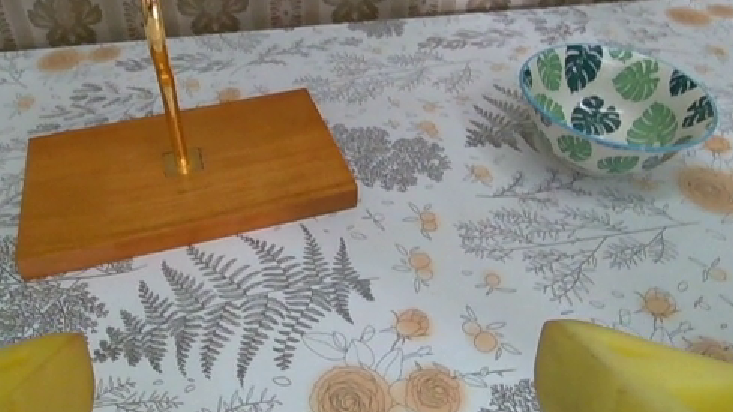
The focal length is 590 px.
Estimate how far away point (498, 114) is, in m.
0.46
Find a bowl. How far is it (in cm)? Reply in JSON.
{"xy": [615, 105], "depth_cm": 43.6}
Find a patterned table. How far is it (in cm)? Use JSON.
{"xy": [269, 382], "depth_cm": 29.5}
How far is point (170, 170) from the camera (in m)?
0.40
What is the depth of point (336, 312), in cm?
32.7
